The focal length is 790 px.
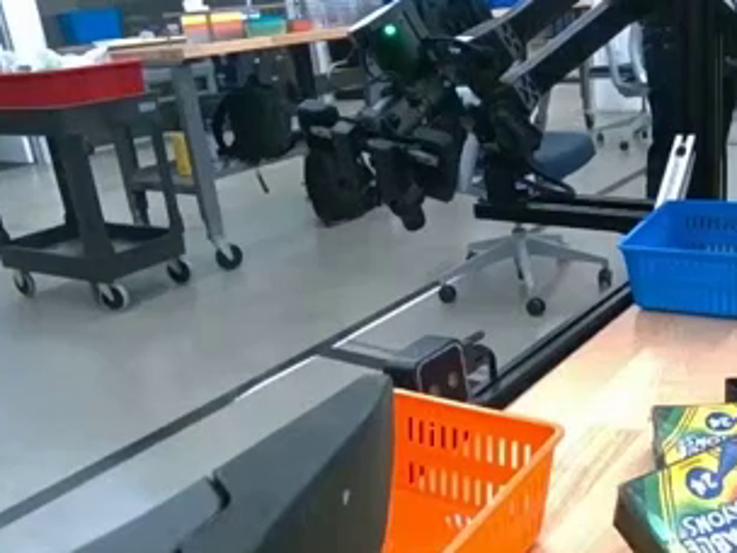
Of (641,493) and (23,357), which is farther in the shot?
(23,357)

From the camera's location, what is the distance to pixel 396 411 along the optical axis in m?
0.415

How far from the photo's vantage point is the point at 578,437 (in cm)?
45.3

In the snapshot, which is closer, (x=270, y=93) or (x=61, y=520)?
(x=61, y=520)

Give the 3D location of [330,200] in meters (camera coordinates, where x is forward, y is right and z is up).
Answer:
(3.951, -0.166, 0.375)

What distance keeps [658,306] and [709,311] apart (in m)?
0.041

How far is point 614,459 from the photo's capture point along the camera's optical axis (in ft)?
1.393

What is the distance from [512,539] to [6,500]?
6.822ft

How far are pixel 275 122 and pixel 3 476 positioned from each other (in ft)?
7.507

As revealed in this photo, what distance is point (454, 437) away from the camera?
398mm

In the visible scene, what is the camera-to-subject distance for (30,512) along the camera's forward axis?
2.064m

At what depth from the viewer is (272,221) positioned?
14.970 ft

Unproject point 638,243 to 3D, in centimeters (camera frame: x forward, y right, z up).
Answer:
(63.0, 22.6, 2.7)

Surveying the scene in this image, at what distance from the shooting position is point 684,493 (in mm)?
312

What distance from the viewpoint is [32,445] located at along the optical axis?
241.7 cm

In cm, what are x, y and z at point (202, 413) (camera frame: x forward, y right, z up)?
(241.6, -47.0, -40.0)

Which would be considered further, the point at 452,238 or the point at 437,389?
the point at 452,238

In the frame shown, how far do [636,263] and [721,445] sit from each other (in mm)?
284

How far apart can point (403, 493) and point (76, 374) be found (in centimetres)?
264.4

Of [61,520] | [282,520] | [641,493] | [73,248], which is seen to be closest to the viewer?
[282,520]

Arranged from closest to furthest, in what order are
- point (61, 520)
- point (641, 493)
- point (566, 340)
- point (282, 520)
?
point (282, 520)
point (641, 493)
point (566, 340)
point (61, 520)

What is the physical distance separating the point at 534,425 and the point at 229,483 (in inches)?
12.26

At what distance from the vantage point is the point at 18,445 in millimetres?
2430
